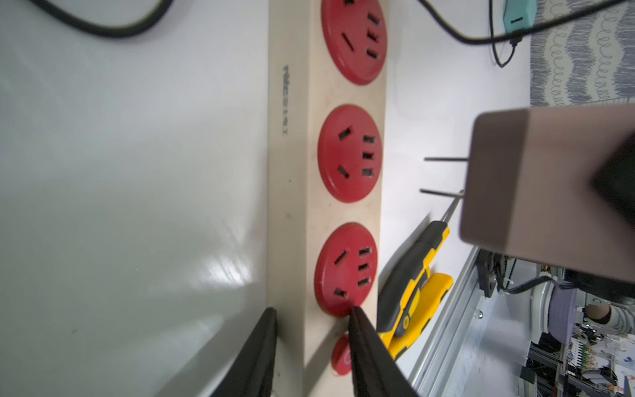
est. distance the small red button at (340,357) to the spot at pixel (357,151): 7.7 centimeters
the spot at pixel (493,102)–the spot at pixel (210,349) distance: 38.3 centimeters
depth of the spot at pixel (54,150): 5.7 centimeters
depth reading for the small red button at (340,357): 9.0 centimeters
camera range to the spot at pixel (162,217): 7.3 centimeters
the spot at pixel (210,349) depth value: 8.6 centimeters
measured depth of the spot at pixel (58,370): 6.1 centimeters
